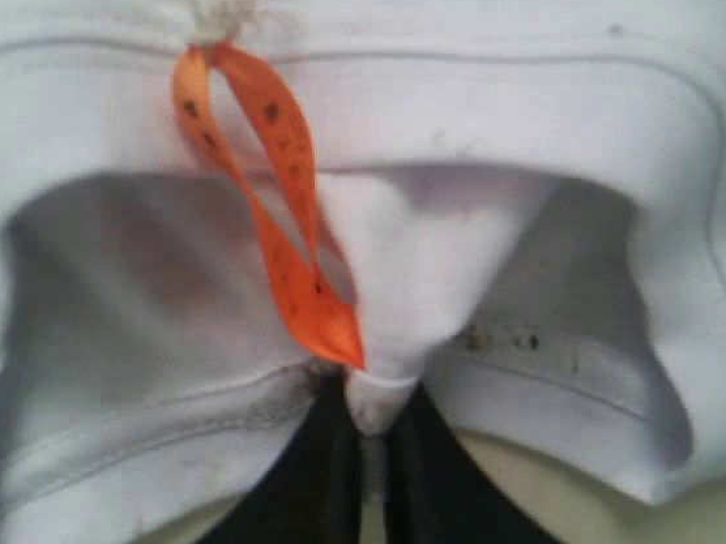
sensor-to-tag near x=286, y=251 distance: 0.11 metres
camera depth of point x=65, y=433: 0.12 metres
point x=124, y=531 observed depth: 0.12 metres
